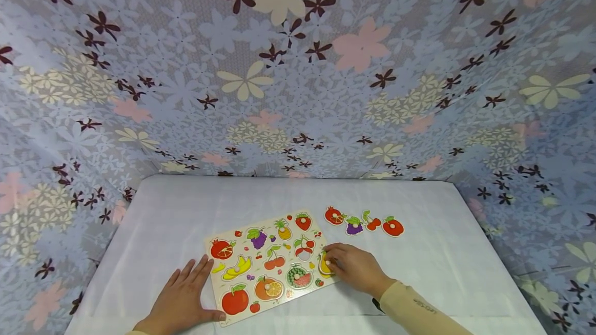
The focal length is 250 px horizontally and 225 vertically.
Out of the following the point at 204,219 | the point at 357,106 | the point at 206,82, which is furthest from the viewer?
the point at 204,219

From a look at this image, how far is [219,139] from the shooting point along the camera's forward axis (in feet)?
1.912

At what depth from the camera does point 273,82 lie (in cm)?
42.2

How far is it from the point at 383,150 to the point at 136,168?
69.9 cm

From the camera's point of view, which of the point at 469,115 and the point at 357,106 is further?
the point at 469,115

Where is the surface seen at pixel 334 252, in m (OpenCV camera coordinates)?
(0.083, 0.213, 0.566)

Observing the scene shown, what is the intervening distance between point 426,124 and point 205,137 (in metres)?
0.520

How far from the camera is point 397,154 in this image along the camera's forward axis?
67.9cm

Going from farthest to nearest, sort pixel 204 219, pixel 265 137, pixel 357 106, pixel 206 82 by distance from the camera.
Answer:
pixel 204 219 → pixel 265 137 → pixel 357 106 → pixel 206 82

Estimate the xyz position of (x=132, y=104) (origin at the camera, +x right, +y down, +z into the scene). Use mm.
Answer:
(-333, -140, 485)

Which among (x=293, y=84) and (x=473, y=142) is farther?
(x=473, y=142)

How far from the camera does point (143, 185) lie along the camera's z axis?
29.21 inches

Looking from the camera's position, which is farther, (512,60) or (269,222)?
(269,222)

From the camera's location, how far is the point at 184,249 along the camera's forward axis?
612 millimetres

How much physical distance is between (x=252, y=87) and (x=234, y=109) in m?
0.073

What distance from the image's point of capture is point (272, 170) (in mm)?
752

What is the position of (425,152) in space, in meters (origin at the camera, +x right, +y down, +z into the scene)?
(0.346, -0.047, 0.684)

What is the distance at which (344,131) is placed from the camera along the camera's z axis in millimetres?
559

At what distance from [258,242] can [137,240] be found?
307 mm

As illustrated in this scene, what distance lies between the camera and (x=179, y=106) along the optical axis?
47.8cm

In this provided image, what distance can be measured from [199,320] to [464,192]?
83.8 cm

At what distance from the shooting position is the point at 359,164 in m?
0.715

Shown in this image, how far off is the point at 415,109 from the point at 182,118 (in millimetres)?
490
